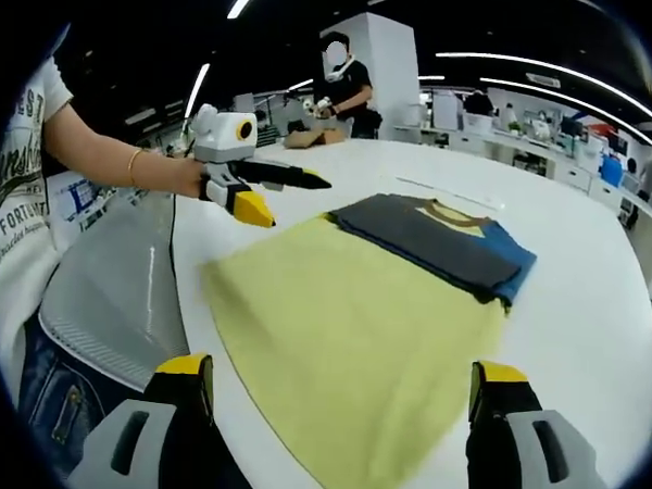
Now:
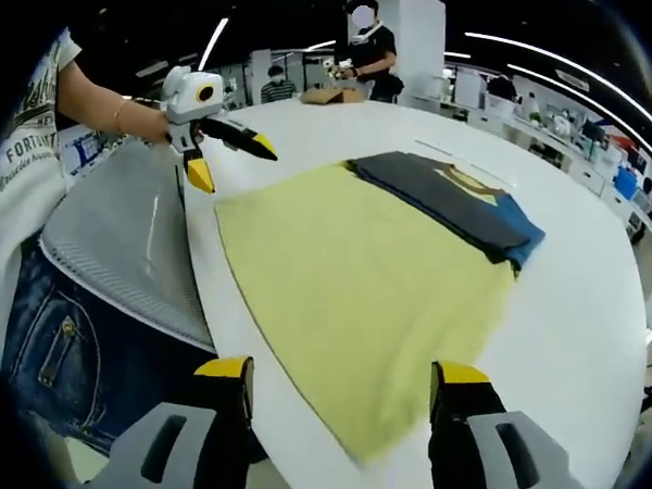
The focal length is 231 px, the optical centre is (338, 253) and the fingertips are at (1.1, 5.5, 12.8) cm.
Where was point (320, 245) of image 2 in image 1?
[303, 308]
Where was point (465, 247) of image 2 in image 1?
[451, 290]
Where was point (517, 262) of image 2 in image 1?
[507, 298]
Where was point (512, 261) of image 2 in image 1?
[502, 298]
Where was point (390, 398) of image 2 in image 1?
[380, 456]
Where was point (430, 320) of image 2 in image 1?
[418, 375]
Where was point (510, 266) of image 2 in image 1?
[500, 304]
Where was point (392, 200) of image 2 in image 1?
[374, 249]
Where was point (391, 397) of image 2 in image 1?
[381, 455]
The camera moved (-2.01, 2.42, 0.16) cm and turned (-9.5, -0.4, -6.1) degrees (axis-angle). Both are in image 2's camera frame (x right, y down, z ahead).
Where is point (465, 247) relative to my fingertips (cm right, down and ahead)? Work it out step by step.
Same point in image 1: (451, 290)
Lens distortion: too large to triangulate
Depth by eye ≈ 24.1 cm
Right of the camera ≈ 14.8 cm
Down from the camera ≈ -0.8 cm
Offset = (right, down, depth) - fingertips = (14.8, -0.8, 24.1) - (1.1, 5.5, 12.8) = (13.7, -6.3, 11.3) cm
If I closed now, would that point be between the fingertips? no
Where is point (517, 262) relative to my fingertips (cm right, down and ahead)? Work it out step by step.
Same point in image 1: (507, 298)
Lens distortion: too large to triangulate
Depth by eye ≈ 20.5 cm
Right of the camera ≈ 20.4 cm
Down from the camera ≈ 1.0 cm
Offset = (right, down, depth) - fingertips = (20.4, 1.0, 20.5) - (1.1, 5.5, 12.8) = (19.3, -4.5, 7.7) cm
If I closed now, would that point be between the fingertips? no
